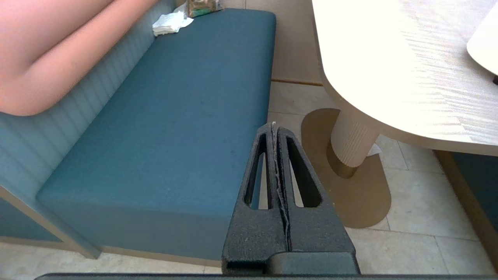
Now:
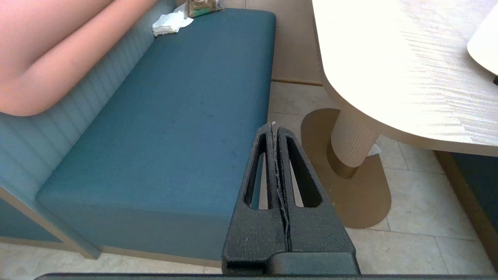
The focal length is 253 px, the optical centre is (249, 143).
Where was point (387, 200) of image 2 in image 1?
[387, 200]
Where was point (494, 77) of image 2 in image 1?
[493, 77]
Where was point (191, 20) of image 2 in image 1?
[191, 20]
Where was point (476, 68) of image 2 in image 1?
[475, 67]
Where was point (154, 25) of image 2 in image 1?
[154, 25]
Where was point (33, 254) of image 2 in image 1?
[33, 254]
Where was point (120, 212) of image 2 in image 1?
[120, 212]
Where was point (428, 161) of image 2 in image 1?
[428, 160]
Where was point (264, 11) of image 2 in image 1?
[264, 11]
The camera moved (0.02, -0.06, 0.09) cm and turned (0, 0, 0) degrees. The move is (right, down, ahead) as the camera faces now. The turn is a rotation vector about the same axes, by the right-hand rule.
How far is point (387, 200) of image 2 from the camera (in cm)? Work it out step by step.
Same point in image 1: (387, 200)
Lens distortion: small
Without the rotation = (387, 200) rotated by (0, 0, 0) degrees = (387, 200)
Shift in x = 387 - 387 = 0 px, too small to triangulate
Estimated depth ≈ 108.3 cm
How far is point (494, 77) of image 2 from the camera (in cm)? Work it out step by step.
Same point in image 1: (493, 77)
Lens distortion: small
Without the rotation = (493, 77) rotated by (0, 0, 0) degrees = (493, 77)
Shift in x = 493 - 494 = -1 px, too small to triangulate
Estimated depth ≈ 44.0 cm
